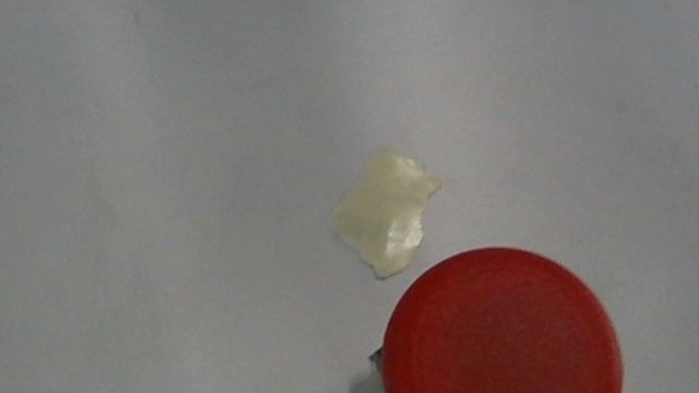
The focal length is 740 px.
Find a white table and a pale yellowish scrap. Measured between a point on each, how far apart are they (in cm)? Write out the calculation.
White table: at (100, 89), depth ≈ 19.4 cm
Pale yellowish scrap: at (386, 212), depth ≈ 19.2 cm
Difference in the image plane ≈ 8.3 cm
Depth difference = 19.4 - 19.2 = 0.2 cm
Straight-line distance = √(difference in the image plane² + depth difference²) = √(8.3² + 0.2²) = 8.3 cm
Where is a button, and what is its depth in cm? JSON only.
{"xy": [502, 368], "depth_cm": 10.8}
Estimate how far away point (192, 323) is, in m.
0.178
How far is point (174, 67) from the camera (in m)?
0.199
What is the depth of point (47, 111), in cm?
19.1
